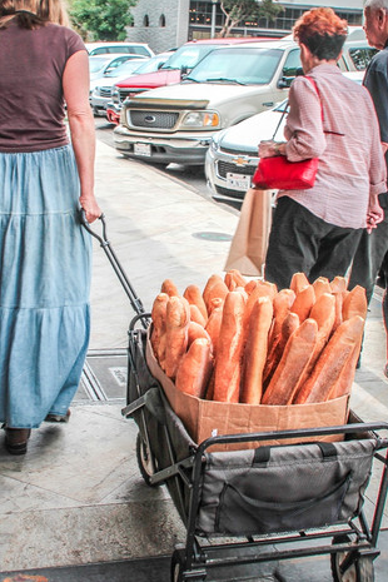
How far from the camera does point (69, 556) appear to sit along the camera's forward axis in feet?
9.99

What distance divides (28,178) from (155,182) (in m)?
8.50

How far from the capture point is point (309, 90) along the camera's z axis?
12.9 feet

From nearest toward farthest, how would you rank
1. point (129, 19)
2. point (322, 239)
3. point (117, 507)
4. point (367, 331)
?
point (117, 507)
point (322, 239)
point (367, 331)
point (129, 19)

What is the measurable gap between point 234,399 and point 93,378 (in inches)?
85.8

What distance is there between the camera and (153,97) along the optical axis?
12.6 m

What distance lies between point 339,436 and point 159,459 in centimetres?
69

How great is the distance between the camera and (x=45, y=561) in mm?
3003

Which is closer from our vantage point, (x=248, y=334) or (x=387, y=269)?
(x=248, y=334)

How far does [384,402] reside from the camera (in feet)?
15.0

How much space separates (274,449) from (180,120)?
10.2 meters

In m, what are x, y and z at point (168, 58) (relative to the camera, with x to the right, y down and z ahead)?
(-0.62, -5.62, 19.42)

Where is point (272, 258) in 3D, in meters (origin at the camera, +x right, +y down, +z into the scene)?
(0.41, -0.17, 4.25)

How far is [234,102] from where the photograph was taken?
12108 millimetres

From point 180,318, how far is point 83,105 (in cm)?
121

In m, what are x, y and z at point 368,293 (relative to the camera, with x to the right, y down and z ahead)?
(1.04, 0.01, 4.88)

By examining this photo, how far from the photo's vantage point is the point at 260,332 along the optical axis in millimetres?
2737

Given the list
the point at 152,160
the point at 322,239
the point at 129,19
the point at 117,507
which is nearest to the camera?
the point at 117,507

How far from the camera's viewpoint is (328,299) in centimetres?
286

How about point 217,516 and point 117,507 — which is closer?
point 217,516

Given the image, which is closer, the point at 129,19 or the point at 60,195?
the point at 60,195

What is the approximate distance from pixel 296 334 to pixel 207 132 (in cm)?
976

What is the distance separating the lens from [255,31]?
160 feet
